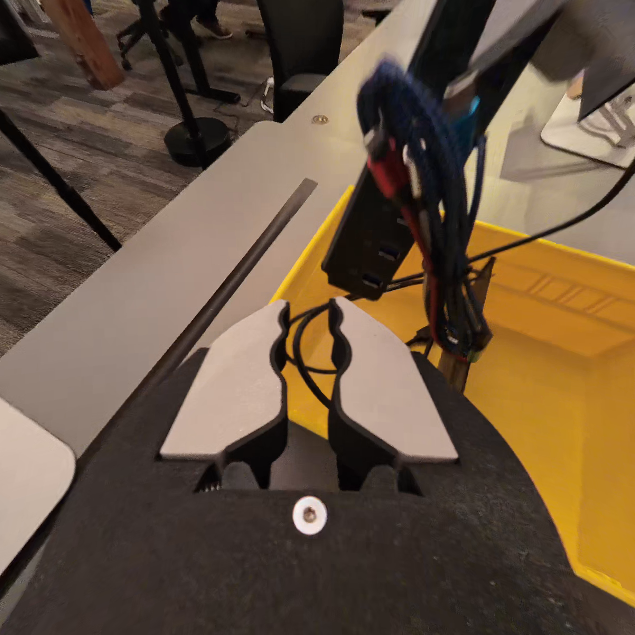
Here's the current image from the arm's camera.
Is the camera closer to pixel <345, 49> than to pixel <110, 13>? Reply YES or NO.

YES

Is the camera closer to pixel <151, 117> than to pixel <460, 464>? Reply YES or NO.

NO

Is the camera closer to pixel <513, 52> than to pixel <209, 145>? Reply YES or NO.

YES

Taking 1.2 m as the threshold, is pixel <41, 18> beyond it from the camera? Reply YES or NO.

YES

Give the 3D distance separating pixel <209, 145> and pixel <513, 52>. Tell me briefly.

I'd say 1.83 m.

